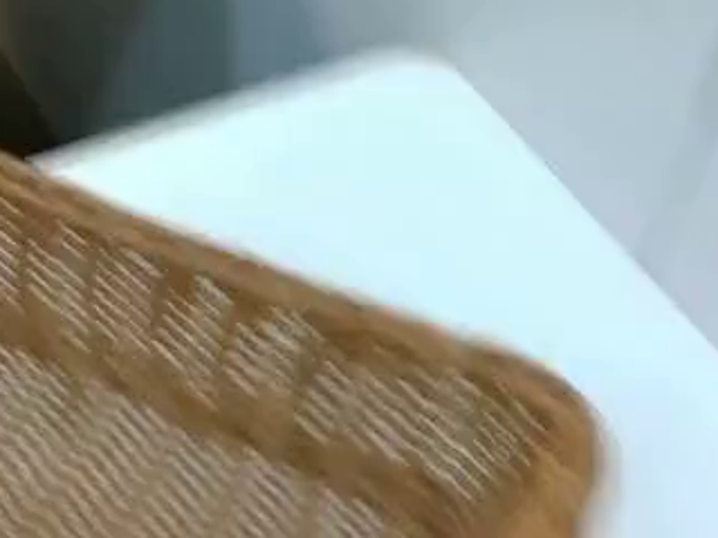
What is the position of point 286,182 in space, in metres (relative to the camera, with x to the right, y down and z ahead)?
(-0.039, -0.046, 0.736)

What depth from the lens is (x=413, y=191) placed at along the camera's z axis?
73.6cm

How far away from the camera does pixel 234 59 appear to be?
3.552ft

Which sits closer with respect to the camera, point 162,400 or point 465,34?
point 162,400

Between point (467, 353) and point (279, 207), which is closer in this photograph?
point (467, 353)

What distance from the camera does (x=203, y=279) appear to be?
43.8 centimetres

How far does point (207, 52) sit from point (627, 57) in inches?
20.79

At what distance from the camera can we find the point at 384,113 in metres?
0.777

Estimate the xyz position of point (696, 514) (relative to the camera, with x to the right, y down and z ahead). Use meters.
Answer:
(0.148, 0.109, 0.607)

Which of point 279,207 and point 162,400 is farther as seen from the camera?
point 279,207

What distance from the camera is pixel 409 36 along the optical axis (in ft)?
2.740

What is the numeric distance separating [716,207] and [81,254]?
0.326 m

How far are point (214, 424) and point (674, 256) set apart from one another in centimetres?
30.1

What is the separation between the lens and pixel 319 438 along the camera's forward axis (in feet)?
1.527

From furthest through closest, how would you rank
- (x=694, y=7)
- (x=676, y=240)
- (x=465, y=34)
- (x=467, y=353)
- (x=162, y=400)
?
1. (x=465, y=34)
2. (x=676, y=240)
3. (x=694, y=7)
4. (x=162, y=400)
5. (x=467, y=353)

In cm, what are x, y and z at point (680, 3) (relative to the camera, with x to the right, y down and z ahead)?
(13.8, -11.4, 62.0)

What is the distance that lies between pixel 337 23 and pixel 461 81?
14.3 cm

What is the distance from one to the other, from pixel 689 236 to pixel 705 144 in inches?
2.07

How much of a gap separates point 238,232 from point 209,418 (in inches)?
9.60

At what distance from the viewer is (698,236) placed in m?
0.667

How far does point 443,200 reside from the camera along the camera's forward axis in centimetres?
73.2

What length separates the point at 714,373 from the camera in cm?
66.3

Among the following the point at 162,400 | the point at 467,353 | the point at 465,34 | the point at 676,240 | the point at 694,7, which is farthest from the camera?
the point at 465,34
